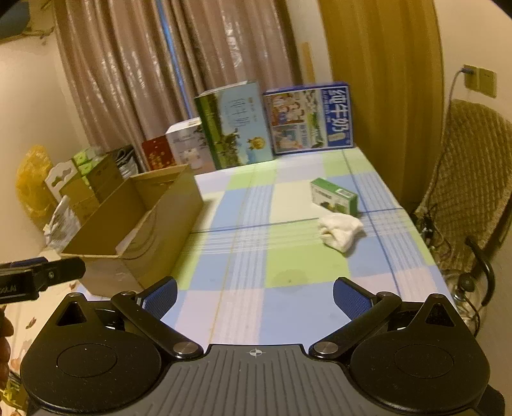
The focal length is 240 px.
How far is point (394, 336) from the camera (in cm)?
5.5
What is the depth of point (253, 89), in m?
0.65
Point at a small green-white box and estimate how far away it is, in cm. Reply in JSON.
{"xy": [328, 195], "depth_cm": 50.4}
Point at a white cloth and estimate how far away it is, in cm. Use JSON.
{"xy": [338, 228], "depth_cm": 41.5}
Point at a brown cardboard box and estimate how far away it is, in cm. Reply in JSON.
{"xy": [148, 217], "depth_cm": 41.2}
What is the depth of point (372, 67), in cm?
65.6
